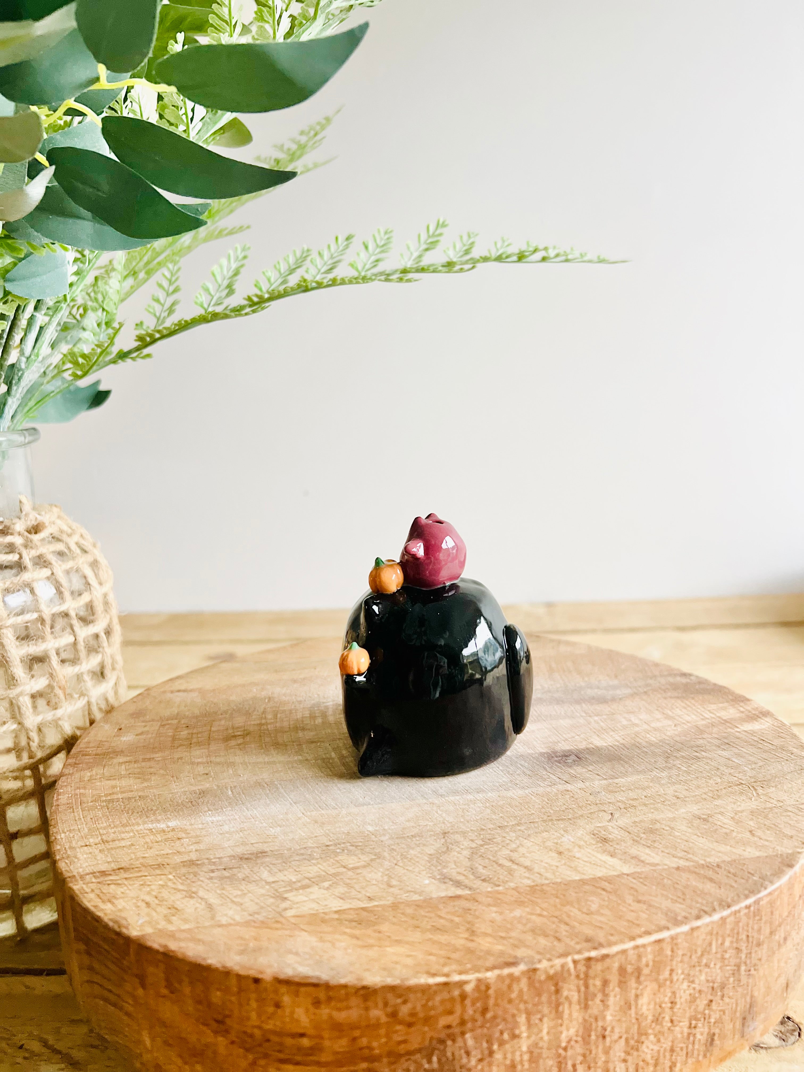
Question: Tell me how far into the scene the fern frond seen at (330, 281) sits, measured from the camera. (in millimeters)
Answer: The depth is 412mm.

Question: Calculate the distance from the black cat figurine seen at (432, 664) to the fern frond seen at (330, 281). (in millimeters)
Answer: Roughly 121mm in a straight line.

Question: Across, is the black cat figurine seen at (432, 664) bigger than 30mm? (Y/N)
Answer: Y

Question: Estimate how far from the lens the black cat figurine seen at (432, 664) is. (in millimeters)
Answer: The camera is 403mm from the black cat figurine seen at (432, 664).

